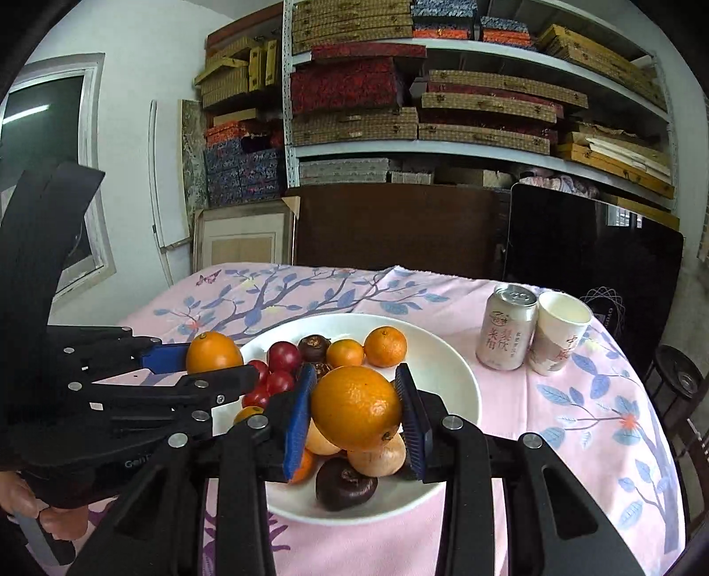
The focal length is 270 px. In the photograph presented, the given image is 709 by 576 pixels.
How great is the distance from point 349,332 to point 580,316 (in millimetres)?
287

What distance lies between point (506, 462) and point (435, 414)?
0.03 metres

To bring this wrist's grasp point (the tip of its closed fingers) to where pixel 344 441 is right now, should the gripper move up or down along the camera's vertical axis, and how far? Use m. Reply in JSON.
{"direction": "down", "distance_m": 0.018}

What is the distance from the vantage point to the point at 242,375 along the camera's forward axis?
0.457 ft

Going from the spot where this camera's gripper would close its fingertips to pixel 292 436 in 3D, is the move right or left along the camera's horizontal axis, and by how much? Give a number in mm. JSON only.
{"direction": "left", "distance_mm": 21}

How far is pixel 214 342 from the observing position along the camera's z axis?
140 millimetres

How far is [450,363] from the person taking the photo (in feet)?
0.88

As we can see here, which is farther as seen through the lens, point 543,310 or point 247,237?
point 247,237

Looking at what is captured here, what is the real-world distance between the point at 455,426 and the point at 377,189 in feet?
3.48

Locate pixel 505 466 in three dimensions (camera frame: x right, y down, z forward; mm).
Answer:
(46, 51, 64)

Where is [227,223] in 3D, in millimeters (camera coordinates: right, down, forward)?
(-638, -393, 1215)

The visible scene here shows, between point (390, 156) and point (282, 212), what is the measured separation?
0.53 m

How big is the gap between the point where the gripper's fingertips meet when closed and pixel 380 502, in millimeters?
109

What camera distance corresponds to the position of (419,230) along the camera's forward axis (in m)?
1.02

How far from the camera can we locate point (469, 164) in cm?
98.6

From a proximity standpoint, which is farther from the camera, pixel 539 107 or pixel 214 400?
pixel 539 107

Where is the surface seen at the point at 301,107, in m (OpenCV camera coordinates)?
(-0.220, -0.776, 0.875)

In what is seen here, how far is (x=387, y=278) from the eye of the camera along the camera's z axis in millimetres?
510

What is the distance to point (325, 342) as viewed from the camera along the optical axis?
31.4cm

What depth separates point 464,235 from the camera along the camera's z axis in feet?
3.17

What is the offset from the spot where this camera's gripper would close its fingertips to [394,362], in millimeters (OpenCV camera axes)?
(40, 28, 158)

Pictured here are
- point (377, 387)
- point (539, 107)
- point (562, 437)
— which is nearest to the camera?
point (377, 387)

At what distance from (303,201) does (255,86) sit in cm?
73.2

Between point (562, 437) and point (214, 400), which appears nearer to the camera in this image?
point (214, 400)

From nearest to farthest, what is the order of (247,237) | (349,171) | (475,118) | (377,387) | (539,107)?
(377,387)
(539,107)
(475,118)
(349,171)
(247,237)

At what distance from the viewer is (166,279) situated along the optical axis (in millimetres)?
1224

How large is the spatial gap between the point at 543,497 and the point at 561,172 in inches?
49.34
